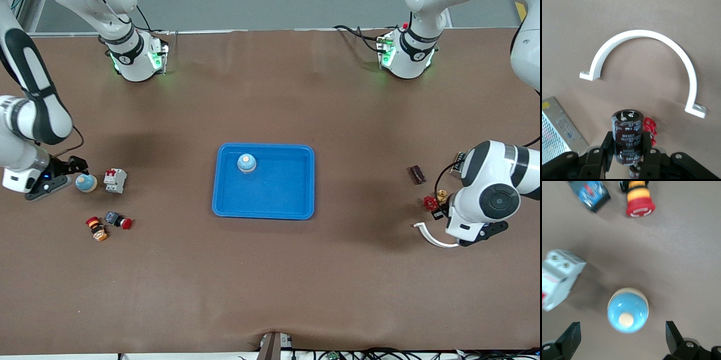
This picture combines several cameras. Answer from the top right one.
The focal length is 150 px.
Hey, how wide's the capacitor at (626, 136) in cm?
Answer: 2.7
What's the end-to-end length of the capacitor at (626, 136) in cm?
Answer: 5.3
How far away does the capacitor at (626, 136) sit from the point where this was shot in cm?
Answer: 13.0
